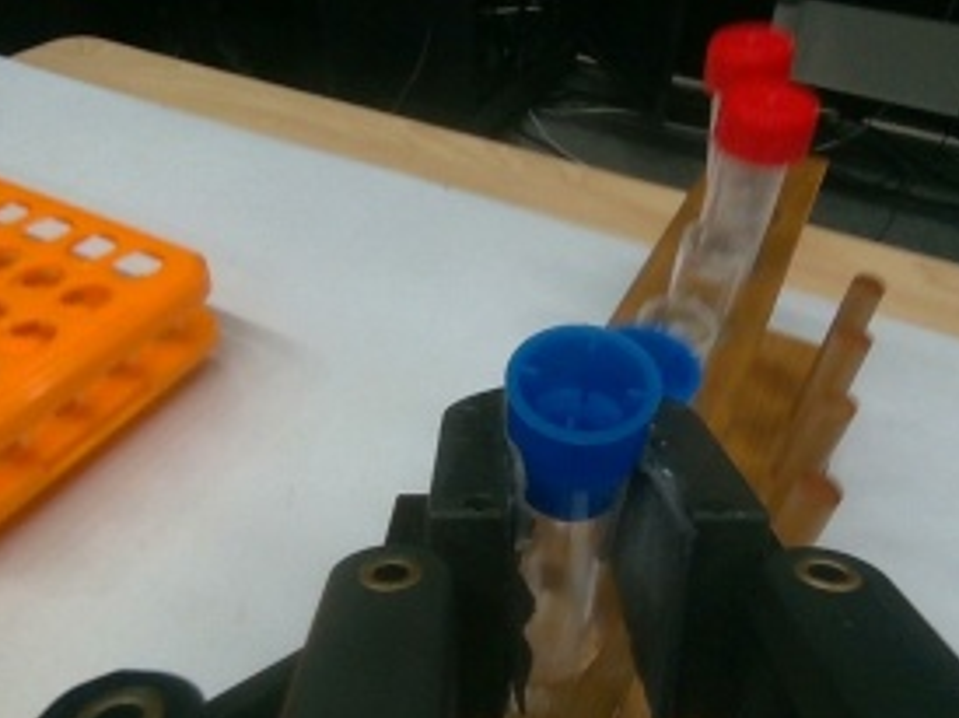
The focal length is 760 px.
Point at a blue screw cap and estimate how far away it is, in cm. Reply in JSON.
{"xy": [579, 457], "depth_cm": 7.1}
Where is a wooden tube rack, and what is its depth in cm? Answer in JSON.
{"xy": [778, 394], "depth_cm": 26.8}
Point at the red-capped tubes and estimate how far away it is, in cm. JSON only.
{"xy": [761, 117], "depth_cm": 16.1}
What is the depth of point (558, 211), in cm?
42.1
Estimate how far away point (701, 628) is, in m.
0.070
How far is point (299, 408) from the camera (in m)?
0.279
